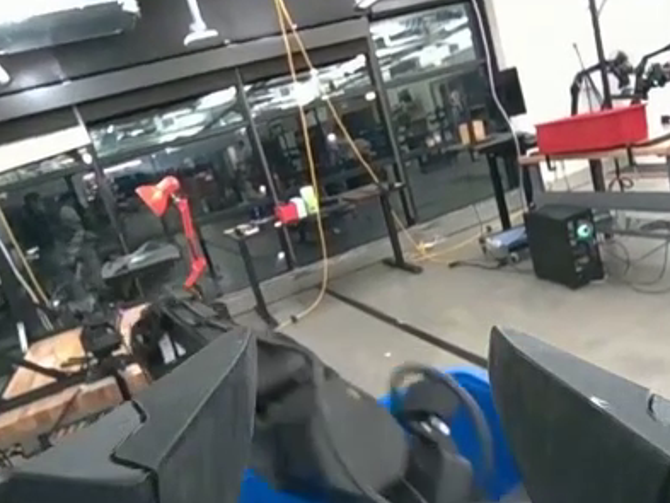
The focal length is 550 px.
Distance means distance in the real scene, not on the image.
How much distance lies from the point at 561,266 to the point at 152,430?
4.004 meters

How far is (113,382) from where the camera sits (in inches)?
68.39

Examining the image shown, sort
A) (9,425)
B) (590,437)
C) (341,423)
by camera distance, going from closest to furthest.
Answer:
(590,437)
(341,423)
(9,425)

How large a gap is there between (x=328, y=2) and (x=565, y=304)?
3.630 meters

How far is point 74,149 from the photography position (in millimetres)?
5019

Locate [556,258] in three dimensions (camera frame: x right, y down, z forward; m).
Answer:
(1.513, 0.047, 3.788)

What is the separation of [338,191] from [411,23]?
6.042ft

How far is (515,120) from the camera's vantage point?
14.266 feet

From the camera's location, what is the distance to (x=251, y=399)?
0.094 meters

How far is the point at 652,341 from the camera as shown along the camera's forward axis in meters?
2.795

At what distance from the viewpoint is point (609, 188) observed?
3.819 metres

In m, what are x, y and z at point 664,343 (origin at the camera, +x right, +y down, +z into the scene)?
(1.635, 0.458, 2.741)

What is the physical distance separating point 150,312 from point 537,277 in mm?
3906

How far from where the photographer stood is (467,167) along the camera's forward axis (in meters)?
5.784

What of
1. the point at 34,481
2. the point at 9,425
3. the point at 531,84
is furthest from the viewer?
the point at 531,84

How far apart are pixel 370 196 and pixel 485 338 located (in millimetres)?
2203

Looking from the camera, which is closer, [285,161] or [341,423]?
[341,423]

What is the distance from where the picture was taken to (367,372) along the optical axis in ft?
11.038

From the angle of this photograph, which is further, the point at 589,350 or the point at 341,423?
the point at 589,350

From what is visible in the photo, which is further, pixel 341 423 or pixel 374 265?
pixel 374 265

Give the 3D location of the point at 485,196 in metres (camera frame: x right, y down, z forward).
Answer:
(1.576, -0.573, 5.842)

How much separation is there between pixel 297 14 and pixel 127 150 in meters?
2.066

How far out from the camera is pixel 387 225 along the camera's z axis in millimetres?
5370
